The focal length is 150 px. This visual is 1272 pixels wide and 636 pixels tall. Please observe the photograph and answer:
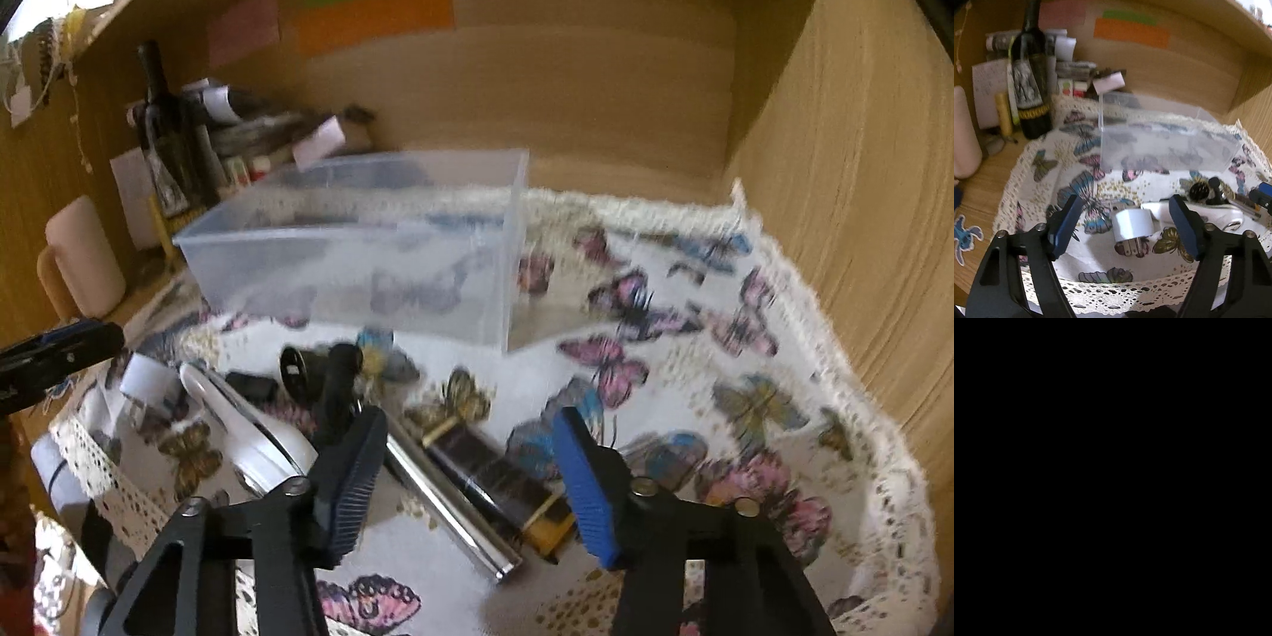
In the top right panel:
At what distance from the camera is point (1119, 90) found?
357 millimetres

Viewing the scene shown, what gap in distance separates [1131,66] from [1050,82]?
0.231 m

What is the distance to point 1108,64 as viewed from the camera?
0.360m

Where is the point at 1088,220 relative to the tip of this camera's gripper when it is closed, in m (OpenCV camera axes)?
(-0.040, 0.037, 0.034)

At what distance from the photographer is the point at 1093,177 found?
21.4cm

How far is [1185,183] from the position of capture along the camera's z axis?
8.86 inches

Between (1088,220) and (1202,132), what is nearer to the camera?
(1088,220)

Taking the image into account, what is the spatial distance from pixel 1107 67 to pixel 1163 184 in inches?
13.54

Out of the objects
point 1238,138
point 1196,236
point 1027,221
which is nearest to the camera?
point 1196,236

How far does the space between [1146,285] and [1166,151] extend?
17.7 cm

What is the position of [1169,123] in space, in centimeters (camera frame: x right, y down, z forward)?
(15.3, -9.6, 38.2)

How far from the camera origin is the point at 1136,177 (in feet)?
0.729

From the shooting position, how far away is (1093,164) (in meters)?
0.233

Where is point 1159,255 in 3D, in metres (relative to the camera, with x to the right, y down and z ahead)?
(0.049, 0.107, 0.137)

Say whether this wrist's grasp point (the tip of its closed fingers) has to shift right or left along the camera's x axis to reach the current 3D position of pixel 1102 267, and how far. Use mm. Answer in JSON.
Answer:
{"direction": "left", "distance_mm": 23}

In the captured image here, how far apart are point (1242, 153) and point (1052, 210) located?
0.502m

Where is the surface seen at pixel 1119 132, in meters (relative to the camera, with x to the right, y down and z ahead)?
(0.007, -0.032, 0.180)

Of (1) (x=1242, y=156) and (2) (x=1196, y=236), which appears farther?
(1) (x=1242, y=156)

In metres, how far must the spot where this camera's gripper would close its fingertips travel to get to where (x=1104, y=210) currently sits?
0.060

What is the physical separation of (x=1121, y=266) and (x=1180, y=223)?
0.088 meters

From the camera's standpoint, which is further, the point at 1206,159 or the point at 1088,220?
the point at 1206,159

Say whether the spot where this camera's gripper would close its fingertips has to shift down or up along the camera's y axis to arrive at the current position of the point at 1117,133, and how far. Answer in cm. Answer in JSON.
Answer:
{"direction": "up", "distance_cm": 6.5}

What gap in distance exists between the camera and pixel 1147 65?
36.2 cm

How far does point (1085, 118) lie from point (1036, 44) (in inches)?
7.61

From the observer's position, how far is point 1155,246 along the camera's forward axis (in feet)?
0.478

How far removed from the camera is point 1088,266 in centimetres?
12.1

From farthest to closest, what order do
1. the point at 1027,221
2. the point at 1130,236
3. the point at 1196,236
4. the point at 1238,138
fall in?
the point at 1238,138
the point at 1027,221
the point at 1130,236
the point at 1196,236
